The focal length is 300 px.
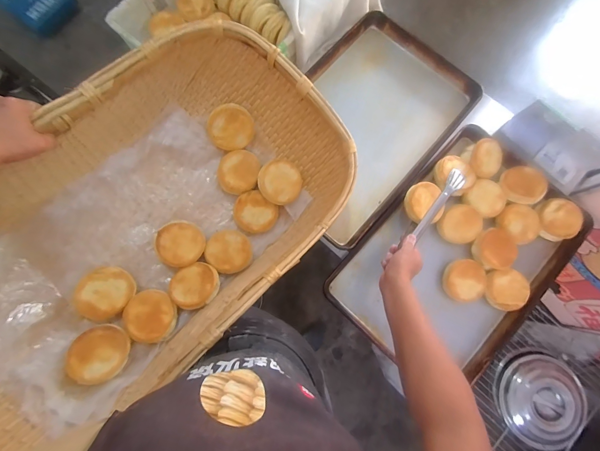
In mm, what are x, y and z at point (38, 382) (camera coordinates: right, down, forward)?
(-449, 269, 516)

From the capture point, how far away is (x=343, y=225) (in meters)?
0.80

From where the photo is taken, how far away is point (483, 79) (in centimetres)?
180.0

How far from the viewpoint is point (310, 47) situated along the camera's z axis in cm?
82.9

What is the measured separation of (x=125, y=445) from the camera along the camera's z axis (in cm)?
25.2

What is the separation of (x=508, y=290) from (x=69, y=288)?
973 millimetres

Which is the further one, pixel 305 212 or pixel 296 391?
pixel 305 212

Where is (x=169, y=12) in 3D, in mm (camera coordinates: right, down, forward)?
(-375, -611, 867)

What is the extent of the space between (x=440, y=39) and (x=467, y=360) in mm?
1860

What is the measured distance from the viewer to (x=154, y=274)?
673 millimetres

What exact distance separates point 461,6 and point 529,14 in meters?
0.38

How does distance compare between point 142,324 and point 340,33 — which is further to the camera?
point 340,33

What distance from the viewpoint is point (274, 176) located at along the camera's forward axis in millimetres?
682

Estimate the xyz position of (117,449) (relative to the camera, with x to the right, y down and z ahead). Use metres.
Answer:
(-0.149, 0.183, 0.245)

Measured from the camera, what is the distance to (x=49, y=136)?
508 millimetres

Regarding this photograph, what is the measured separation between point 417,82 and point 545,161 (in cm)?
41.0

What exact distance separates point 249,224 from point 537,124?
2.586ft

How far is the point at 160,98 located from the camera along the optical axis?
652 millimetres

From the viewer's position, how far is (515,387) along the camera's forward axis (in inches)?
43.31

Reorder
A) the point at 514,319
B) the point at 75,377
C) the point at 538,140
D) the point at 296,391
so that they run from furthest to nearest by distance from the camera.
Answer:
the point at 538,140 > the point at 514,319 > the point at 75,377 > the point at 296,391

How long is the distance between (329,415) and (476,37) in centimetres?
217.9

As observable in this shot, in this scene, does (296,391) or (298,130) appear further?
(298,130)

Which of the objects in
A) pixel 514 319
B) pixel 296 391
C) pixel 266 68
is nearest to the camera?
pixel 296 391
